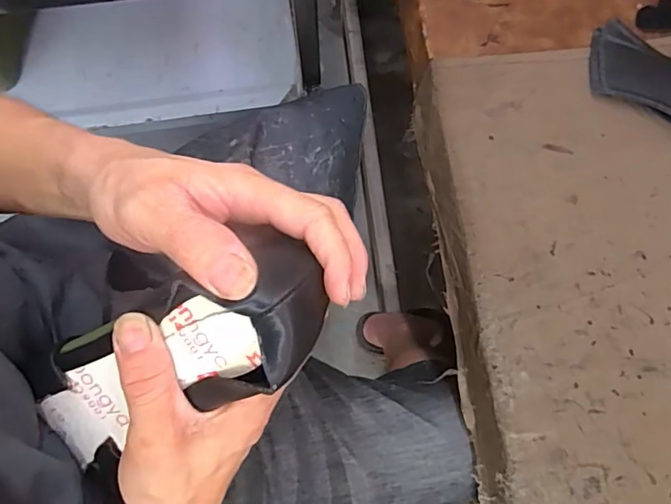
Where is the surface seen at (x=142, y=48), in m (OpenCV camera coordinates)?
(-0.274, -0.290, 0.720)

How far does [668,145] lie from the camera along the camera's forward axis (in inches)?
16.49

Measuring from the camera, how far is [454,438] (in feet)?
1.508

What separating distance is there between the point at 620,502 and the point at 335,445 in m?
0.223

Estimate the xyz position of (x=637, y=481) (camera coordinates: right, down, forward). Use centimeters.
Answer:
(21.5, 16.1, 36.9)

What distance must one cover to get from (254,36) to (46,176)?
509 mm

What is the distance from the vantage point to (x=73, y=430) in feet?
0.967

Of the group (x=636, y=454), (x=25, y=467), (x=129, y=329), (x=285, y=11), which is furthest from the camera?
(x=285, y=11)

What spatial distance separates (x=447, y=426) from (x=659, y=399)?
0.170 meters

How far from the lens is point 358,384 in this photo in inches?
19.85

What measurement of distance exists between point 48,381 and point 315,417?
24.5cm

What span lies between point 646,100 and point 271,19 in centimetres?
48.2

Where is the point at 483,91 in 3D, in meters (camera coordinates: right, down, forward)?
(0.128, -0.139, 0.431)

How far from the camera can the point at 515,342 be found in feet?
1.271

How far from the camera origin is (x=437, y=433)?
0.463 metres

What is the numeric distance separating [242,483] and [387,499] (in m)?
0.127

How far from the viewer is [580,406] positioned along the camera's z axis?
38.0 centimetres

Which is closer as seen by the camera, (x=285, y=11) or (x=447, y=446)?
(x=447, y=446)

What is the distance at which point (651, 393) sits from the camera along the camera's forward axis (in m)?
0.381

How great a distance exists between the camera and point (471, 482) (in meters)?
0.457

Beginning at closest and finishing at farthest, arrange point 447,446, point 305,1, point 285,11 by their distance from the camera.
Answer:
point 447,446
point 305,1
point 285,11

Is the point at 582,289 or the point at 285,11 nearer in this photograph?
the point at 582,289

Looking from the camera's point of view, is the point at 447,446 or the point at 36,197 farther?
the point at 447,446
